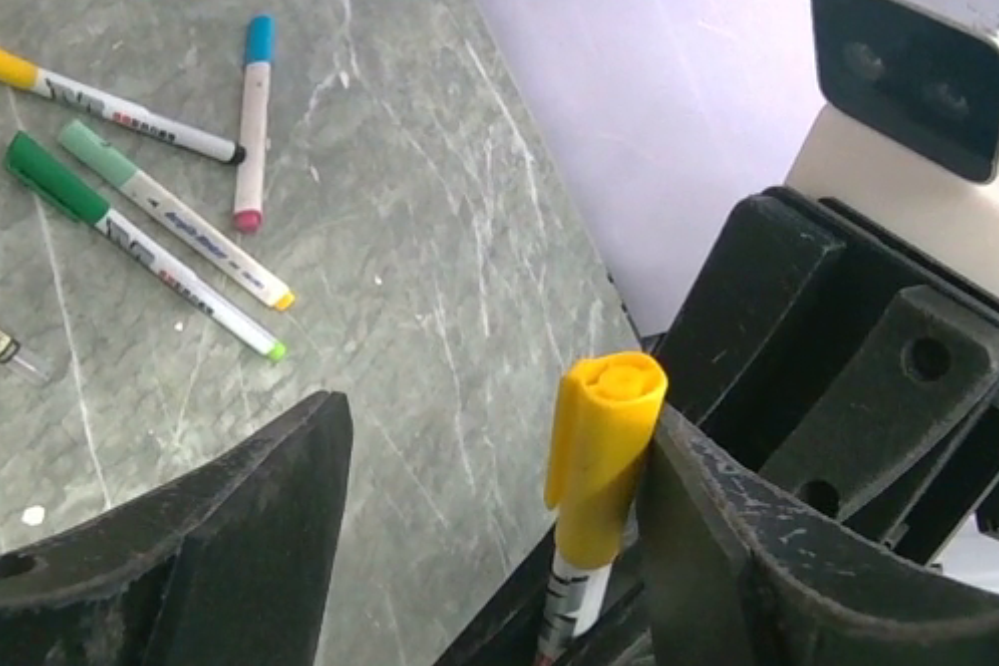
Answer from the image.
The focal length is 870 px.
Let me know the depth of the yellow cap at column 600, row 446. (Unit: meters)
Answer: 0.123
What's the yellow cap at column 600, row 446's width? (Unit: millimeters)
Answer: 13
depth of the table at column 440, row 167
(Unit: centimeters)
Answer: 56.4
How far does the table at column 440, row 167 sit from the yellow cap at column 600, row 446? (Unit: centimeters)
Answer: 46.0
